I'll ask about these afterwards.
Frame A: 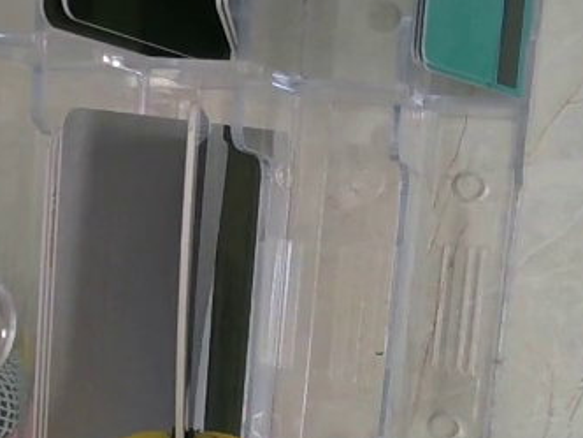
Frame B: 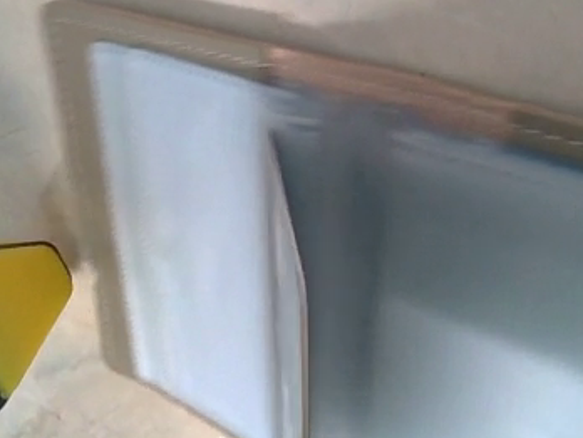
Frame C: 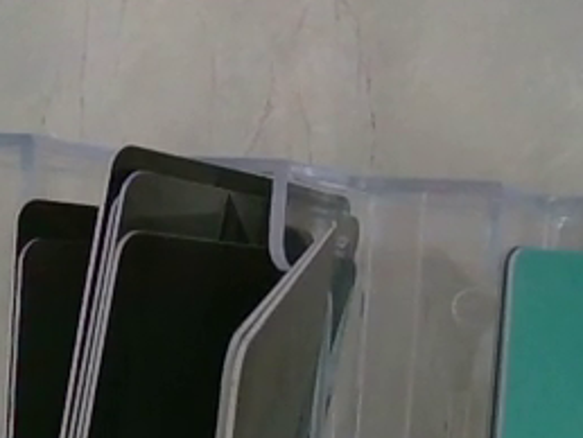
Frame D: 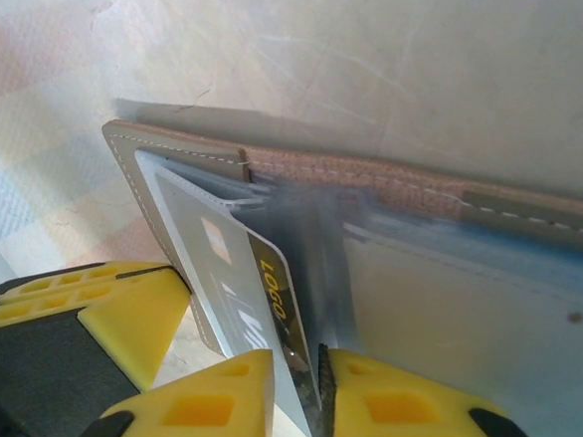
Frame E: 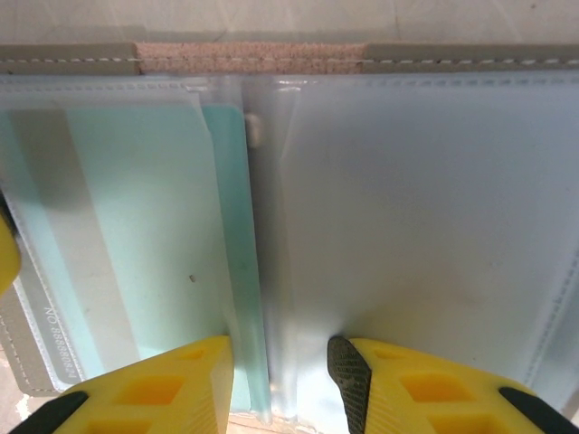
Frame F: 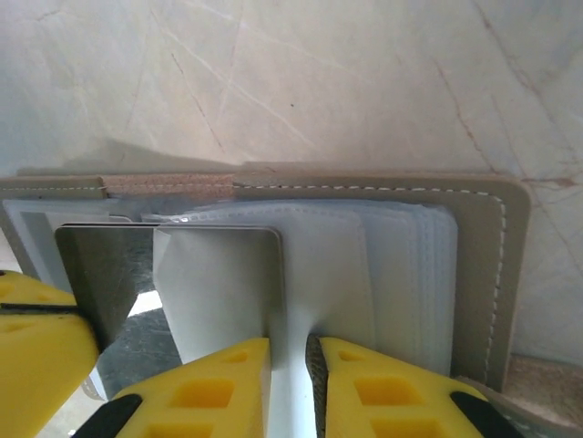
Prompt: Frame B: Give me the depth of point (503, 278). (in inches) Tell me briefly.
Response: Looking through the camera, point (503, 278) is about 4.2 inches away.

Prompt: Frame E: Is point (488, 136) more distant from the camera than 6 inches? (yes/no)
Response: No.

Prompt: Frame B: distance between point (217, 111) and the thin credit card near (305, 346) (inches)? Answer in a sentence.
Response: distance from point (217, 111) to the thin credit card near (305, 346) is roughly 2.0 inches

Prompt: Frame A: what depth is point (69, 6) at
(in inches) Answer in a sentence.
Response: The estimated depth of point (69, 6) from the camera is 3.6 inches.

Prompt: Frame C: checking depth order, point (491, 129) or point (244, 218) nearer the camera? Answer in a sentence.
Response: In the depth comparison of point (491, 129) and point (244, 218), the closer one is point (244, 218).

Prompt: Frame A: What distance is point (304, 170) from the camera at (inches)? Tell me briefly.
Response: The distance from the camera to point (304, 170) is 7.3 inches.

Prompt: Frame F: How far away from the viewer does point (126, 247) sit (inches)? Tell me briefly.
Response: Point (126, 247) lies at roughly 3.5 inches from the camera.

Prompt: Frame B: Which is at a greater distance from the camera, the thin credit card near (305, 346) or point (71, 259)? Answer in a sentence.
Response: Checking the thin credit card near (305, 346) against point (71, 259), the farther from the camera turns out to be point (71, 259).

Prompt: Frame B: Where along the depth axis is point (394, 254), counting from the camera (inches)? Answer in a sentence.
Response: From where the picture was taken, point (394, 254) is about 4.6 inches away.

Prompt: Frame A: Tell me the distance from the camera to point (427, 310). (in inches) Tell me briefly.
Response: The camera sees point (427, 310) at a depth of 7.3 inches.

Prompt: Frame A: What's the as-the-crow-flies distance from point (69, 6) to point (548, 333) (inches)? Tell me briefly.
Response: The Euclidean distance from point (69, 6) to point (548, 333) measures 5.5 inches.

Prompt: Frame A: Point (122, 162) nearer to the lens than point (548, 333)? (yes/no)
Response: Yes.

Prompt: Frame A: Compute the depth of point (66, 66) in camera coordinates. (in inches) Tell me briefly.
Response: Point (66, 66) appears at a camera distance of 7.6 inches.

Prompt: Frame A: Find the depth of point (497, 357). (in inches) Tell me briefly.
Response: The z-distance from the camera to point (497, 357) is 7.2 inches.

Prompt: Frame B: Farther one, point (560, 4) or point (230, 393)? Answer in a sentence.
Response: Between point (560, 4) and point (230, 393), the object deeper in the scene is point (230, 393).

